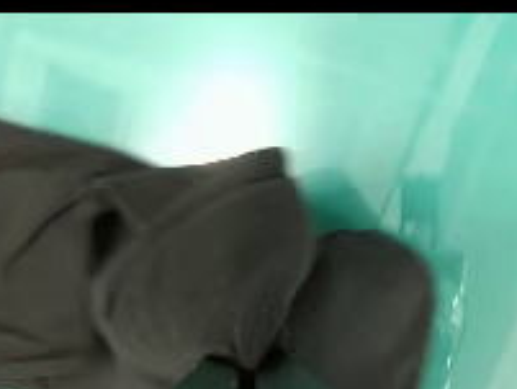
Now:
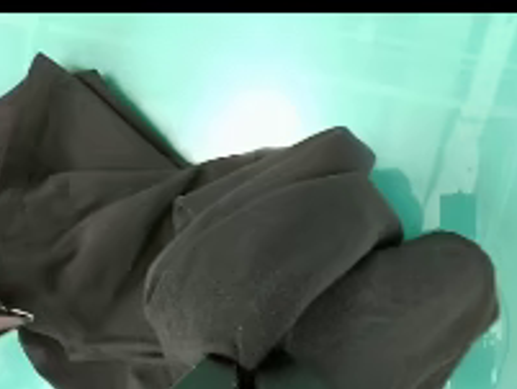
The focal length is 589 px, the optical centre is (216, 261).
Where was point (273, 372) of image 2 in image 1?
on the gripper
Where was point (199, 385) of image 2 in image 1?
on the gripper
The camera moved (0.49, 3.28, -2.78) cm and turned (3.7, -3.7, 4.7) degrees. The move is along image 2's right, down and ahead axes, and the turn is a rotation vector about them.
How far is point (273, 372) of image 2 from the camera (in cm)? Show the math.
Same point in image 1: it moves with the camera, so can't triangulate
Depth by eye: about 13.6 cm
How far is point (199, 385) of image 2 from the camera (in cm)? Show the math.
Same point in image 1: it moves with the camera, so can't triangulate
Depth by eye: about 12.9 cm
